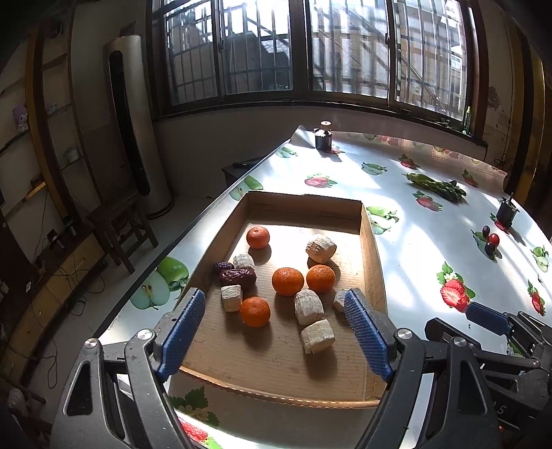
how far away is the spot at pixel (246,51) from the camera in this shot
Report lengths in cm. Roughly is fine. 119 centimetres
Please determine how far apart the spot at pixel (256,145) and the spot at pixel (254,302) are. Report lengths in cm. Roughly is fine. 144 centimetres
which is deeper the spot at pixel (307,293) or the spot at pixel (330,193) The spot at pixel (330,193)
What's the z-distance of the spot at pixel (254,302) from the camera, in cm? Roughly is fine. 20 centimetres
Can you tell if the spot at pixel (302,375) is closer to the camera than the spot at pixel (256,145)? Yes
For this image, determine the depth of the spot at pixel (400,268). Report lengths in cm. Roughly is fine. 26 centimetres
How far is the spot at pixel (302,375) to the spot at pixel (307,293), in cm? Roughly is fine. 9 centimetres
